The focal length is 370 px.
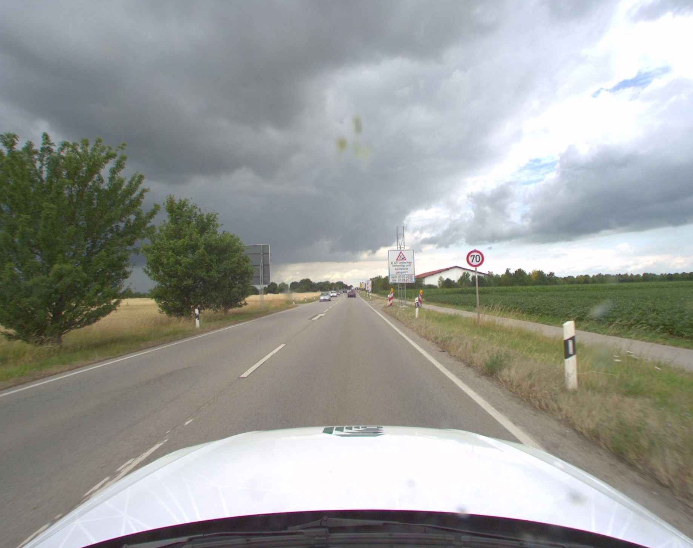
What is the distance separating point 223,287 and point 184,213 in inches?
190

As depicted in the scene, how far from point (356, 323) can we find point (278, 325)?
3.51 m

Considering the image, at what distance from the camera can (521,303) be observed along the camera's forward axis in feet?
69.6

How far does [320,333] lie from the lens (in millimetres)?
12869

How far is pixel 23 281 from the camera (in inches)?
374

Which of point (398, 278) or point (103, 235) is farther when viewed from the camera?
point (398, 278)

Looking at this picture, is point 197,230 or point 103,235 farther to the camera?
point 197,230

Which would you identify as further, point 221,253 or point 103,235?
point 221,253

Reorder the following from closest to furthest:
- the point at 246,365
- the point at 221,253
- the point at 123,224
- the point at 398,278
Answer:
1. the point at 246,365
2. the point at 123,224
3. the point at 221,253
4. the point at 398,278

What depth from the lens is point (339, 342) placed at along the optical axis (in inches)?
415

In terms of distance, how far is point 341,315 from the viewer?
2225 centimetres

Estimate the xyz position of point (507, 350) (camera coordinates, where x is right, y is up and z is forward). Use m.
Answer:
(2.76, -1.30, 6.21)

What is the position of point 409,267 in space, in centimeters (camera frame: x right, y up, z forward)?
(486, 47, 2787)

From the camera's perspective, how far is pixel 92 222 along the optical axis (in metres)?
11.8

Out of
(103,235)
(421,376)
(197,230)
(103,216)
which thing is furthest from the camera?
(197,230)

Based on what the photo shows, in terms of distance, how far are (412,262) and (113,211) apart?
67.5ft

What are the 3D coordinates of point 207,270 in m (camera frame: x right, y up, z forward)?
(-7.60, 0.13, 20.20)

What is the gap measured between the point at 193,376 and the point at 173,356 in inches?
113

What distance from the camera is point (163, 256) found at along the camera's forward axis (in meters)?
19.2

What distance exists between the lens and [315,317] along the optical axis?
66.4 feet

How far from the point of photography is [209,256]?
21744mm

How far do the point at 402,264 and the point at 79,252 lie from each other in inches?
829

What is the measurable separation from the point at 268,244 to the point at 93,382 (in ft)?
86.3
